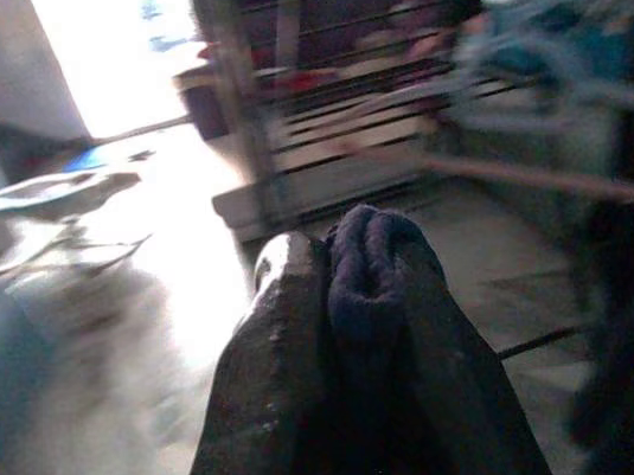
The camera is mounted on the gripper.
(1) Compare the depth of point column 180, row 367 and the dark cloth seen at column 373, row 262. Which is farther?
Solution: point column 180, row 367
(2) Could you estimate how far point column 210, row 417 is from the camera?
Solution: 6.0cm
(3) What depth would a depth sensor at the camera report for point column 234, row 361?
Solution: 6.3cm
(4) depth from camera for point column 333, row 323
Solution: 6.5cm
(5) What is the direct line distance between the dark cloth seen at column 373, row 262 and point column 180, row 367?
Solution: 109.2cm
(6) At what distance from the camera does point column 365, row 286 appear?
Solution: 7.0cm
